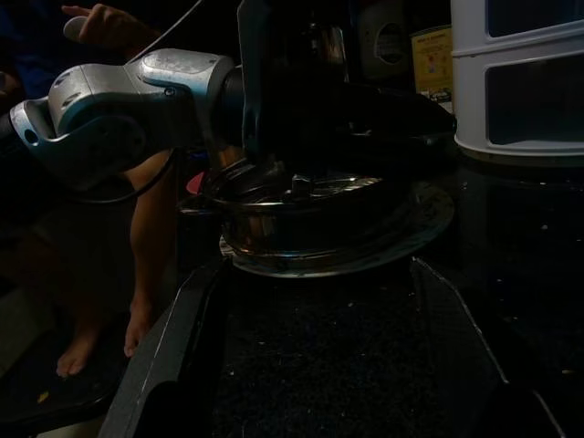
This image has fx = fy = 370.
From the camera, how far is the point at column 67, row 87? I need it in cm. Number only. 21.0
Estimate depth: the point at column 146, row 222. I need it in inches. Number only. 34.2
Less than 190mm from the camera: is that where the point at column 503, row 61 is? No.
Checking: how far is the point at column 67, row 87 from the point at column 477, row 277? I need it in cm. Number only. 25.5
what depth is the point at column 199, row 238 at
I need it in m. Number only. 0.354
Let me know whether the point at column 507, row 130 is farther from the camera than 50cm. No.
